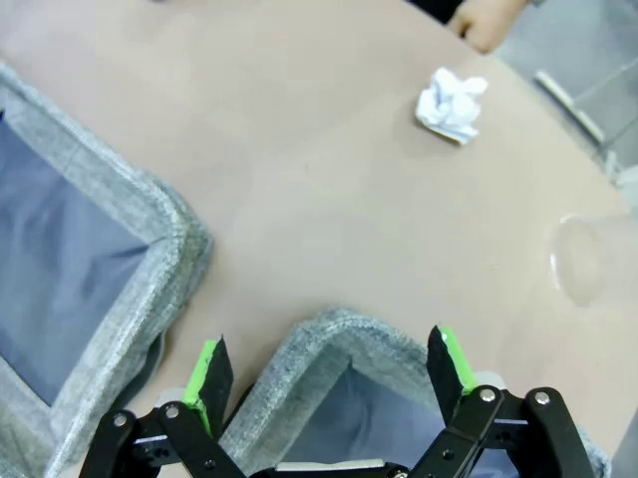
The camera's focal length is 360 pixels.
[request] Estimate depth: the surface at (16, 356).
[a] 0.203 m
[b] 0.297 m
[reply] [a] 0.203 m
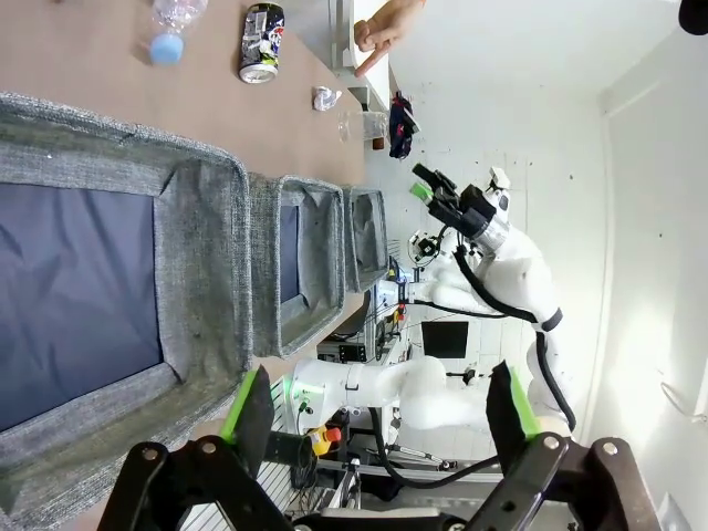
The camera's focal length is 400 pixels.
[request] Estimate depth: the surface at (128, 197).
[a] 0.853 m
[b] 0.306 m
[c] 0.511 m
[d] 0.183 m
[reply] [b] 0.306 m
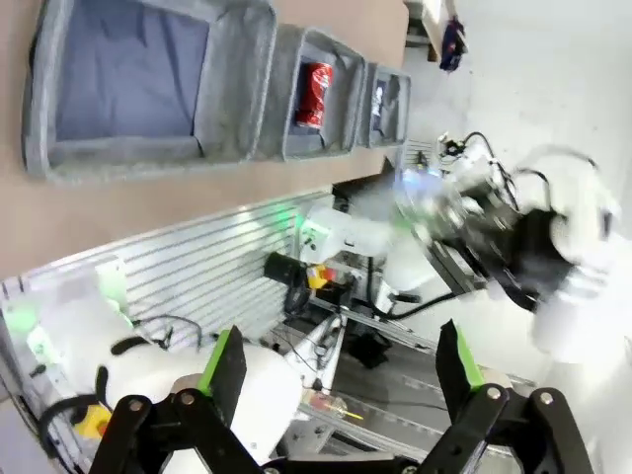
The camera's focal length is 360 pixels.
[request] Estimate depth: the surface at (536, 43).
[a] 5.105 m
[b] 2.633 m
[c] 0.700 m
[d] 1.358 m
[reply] [b] 2.633 m
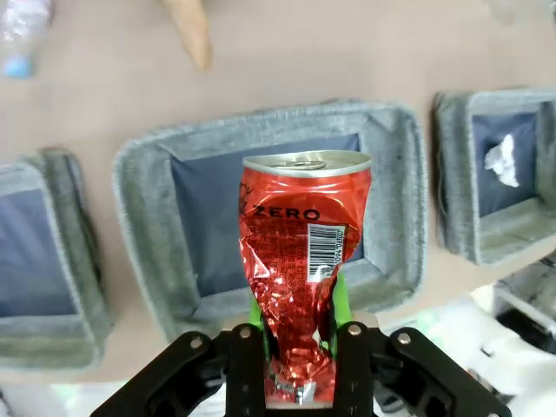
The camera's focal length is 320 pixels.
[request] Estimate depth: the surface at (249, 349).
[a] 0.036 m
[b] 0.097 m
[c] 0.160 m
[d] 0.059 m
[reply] [b] 0.097 m
